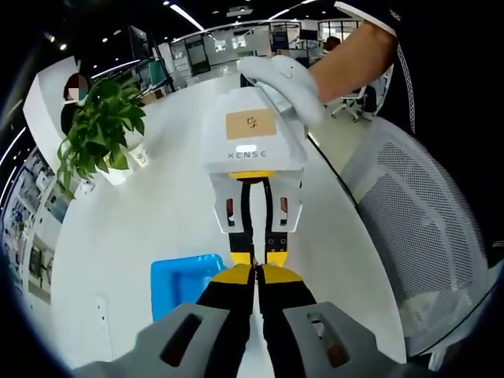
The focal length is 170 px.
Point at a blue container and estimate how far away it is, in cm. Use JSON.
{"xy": [179, 279], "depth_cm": 23.5}
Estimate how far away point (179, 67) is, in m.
3.88
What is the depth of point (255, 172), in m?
0.09
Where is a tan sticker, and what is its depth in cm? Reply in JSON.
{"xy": [249, 124], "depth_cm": 8.1}
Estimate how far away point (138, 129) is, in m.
0.41
